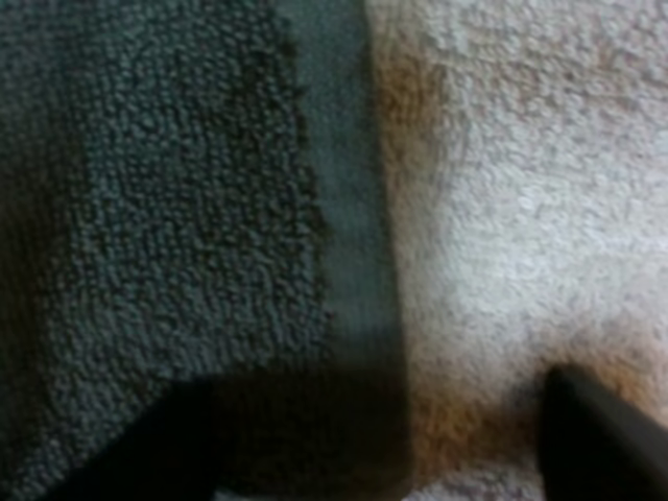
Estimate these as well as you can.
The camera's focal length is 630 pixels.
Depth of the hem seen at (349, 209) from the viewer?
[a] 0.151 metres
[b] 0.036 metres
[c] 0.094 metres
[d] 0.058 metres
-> [c]
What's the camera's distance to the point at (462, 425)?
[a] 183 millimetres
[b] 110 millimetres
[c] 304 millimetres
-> [b]
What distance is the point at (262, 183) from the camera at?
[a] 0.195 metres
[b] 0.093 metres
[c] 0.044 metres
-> [b]
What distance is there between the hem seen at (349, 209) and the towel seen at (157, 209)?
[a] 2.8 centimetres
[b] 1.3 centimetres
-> [a]
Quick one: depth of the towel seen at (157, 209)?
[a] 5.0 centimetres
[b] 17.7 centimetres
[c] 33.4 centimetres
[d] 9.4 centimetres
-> [d]
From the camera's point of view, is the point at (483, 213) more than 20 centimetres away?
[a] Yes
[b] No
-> [b]
